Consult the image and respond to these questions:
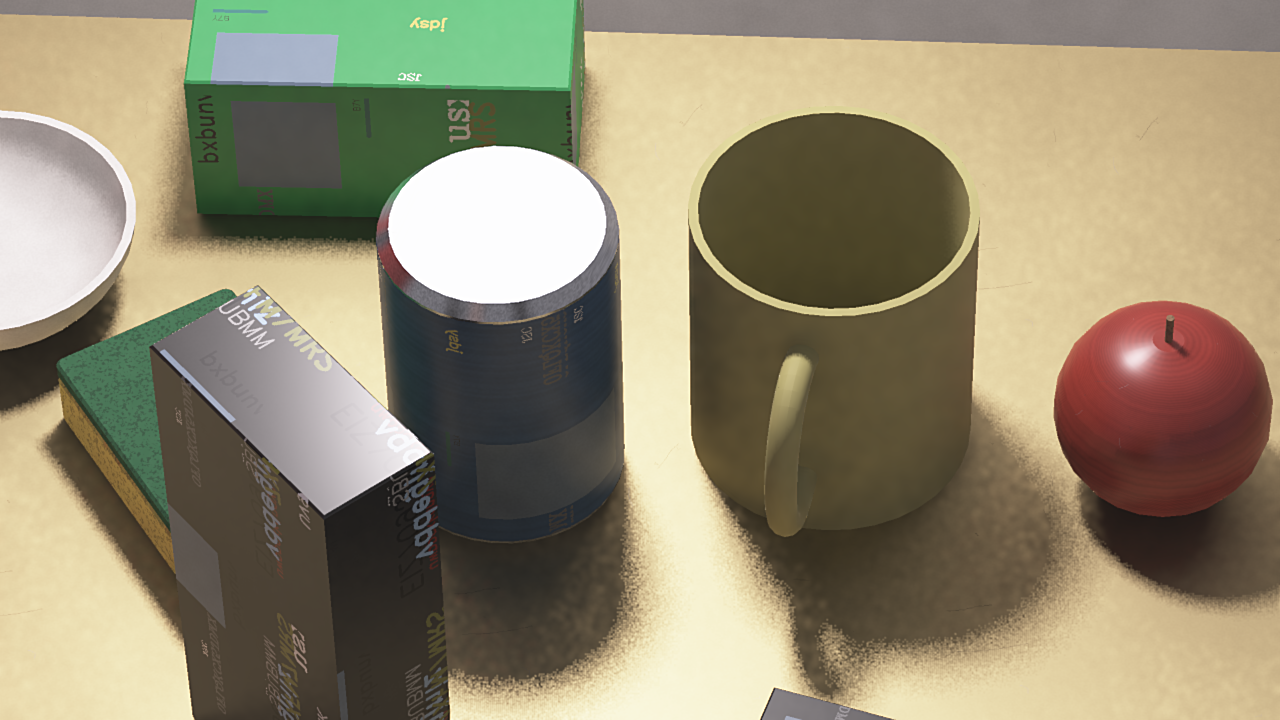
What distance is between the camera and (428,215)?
1690 millimetres

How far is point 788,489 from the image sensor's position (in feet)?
5.52

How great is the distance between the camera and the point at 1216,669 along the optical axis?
1.71m

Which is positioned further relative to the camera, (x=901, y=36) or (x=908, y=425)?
(x=901, y=36)

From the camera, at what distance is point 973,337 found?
173.6cm

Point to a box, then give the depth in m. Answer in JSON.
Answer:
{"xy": [296, 528], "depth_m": 1.551}

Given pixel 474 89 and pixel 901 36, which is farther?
pixel 901 36

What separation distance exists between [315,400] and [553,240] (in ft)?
0.48

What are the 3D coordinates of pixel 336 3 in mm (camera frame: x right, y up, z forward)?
(-100, 117, 1822)

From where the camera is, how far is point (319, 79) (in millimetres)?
1798

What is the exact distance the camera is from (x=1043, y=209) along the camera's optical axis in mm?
1841

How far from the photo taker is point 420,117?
1.81 meters

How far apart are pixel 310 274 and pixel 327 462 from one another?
0.944ft

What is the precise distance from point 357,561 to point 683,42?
15.42 inches

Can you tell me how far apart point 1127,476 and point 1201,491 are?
24 millimetres

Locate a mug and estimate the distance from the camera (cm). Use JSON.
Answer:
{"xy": [823, 375], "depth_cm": 169.5}

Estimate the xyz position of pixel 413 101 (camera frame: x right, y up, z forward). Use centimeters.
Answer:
(-7.3, 8.4, 180.1)

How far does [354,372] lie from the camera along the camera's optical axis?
5.892 feet
